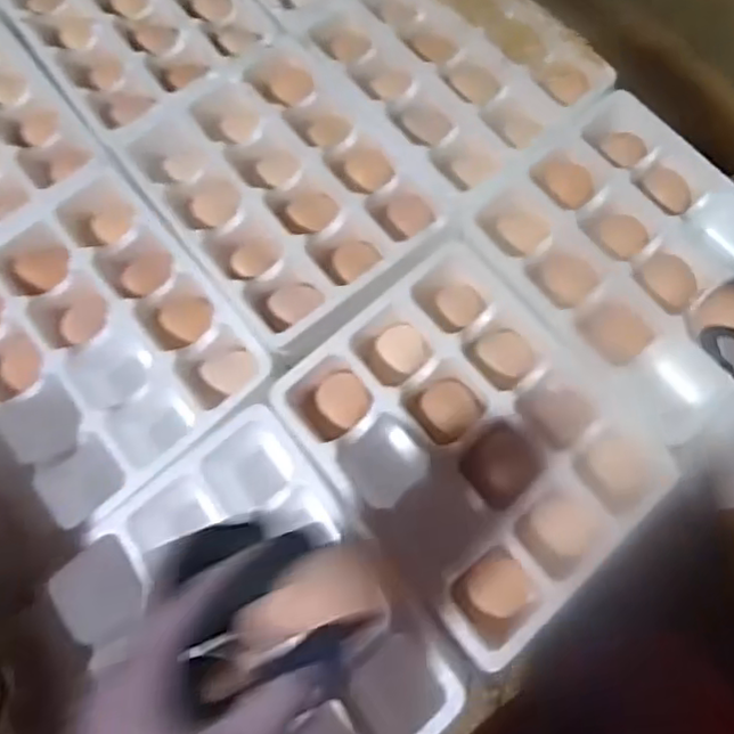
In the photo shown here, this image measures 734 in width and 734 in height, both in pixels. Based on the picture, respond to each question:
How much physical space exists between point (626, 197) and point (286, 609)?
1.278 ft

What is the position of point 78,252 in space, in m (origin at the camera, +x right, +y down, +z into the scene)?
(-0.220, -0.096, 0.604)

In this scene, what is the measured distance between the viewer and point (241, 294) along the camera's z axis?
1.855ft

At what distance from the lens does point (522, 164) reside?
1.809ft

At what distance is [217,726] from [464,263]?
35.0 centimetres

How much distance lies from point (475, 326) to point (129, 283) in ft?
0.92

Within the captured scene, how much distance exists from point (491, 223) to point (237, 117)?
24.9 centimetres

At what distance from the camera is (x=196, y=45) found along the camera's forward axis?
655 millimetres

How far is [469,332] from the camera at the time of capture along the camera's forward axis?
1.786ft

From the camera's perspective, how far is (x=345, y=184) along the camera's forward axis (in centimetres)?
60.1

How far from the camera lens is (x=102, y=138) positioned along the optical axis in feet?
2.08

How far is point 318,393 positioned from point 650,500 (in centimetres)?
25.5

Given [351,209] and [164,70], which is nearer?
[351,209]

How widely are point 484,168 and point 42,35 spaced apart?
43.9 cm

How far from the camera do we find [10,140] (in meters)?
0.68

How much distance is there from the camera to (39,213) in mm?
623

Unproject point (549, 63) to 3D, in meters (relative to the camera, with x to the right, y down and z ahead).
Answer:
(0.161, -0.269, 0.583)

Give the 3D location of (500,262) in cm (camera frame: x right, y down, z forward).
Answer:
(10.5, -8.2, 53.8)

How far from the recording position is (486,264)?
1.783 feet
